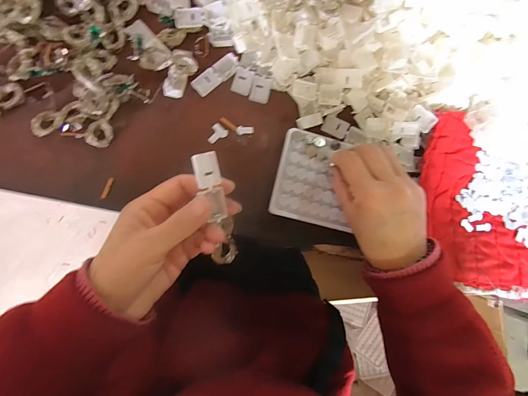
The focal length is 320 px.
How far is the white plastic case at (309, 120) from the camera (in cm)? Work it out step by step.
Opposite edges: (296, 125), (323, 117)
Actual span: about 3.1 cm
Apparent span = sqrt((323 - 296)^2 + (125 - 117)^2) = 28 px
Depth = focal length * actual span / apparent span = 320 * 3.1 / 28 = 35.4 cm
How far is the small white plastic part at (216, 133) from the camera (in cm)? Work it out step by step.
Opposite edges: (223, 126), (209, 143)
Actual span: about 2.3 cm
Apparent span = sqrt((223 - 209)^2 + (143 - 126)^2) = 22 px
Depth = focal length * actual span / apparent span = 320 * 2.3 / 22 = 33.5 cm
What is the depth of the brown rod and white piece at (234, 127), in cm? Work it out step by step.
Opposite edges: (219, 120), (254, 132)
Actual span: about 4.0 cm
Apparent span = sqrt((254 - 219)^2 + (132 - 120)^2) = 37 px
Depth = focal length * actual span / apparent span = 320 * 4.0 / 37 = 34.6 cm
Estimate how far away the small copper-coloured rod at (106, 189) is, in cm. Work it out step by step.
Opposite edges: (112, 177), (102, 199)
Actual span: about 2.4 cm
Apparent span = sqrt((112 - 102)^2 + (199 - 177)^2) = 24 px
Depth = focal length * actual span / apparent span = 320 * 2.4 / 24 = 32.0 cm
